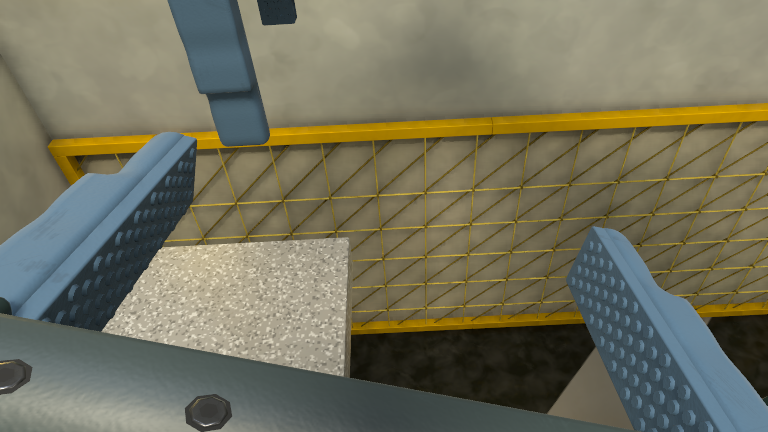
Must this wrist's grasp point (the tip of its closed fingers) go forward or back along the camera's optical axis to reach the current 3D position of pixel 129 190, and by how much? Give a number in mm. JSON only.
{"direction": "back", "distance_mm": 40}

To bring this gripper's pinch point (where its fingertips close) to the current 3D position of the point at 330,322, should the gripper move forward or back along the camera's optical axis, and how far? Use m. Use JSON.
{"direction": "forward", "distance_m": 0.292}

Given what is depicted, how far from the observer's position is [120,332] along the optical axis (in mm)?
450

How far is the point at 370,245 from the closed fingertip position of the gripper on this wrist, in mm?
1137

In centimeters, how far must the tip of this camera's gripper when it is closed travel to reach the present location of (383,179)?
99.4

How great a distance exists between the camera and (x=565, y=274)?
137.7 cm

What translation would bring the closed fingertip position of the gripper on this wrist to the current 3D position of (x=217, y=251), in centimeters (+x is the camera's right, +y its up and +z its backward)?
(-16.0, -3.4, -35.7)

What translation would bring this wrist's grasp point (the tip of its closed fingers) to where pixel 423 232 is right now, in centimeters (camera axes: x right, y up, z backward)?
(9.0, -3.9, -110.7)

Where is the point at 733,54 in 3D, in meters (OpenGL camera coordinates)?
(0.621, 0.287, -0.957)

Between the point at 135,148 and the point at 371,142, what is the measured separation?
0.458m

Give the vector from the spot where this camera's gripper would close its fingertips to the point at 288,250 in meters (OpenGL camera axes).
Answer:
(-0.092, -0.033, -0.353)

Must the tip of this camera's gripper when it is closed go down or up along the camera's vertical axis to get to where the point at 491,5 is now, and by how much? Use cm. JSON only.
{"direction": "up", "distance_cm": 34.6}

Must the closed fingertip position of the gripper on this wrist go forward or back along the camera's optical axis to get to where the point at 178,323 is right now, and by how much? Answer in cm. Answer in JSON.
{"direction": "forward", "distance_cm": 30.0}

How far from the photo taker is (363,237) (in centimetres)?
126.7

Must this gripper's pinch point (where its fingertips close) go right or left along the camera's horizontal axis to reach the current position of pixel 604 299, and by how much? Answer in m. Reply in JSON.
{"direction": "right", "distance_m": 0.054}

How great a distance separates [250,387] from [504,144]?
3.509 ft

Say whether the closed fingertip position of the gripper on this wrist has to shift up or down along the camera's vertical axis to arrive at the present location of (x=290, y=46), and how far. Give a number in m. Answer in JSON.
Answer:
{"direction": "up", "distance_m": 0.292}

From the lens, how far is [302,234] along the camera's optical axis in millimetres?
1256

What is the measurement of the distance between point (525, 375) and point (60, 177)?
1.165 meters

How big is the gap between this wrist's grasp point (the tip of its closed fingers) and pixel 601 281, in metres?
0.058
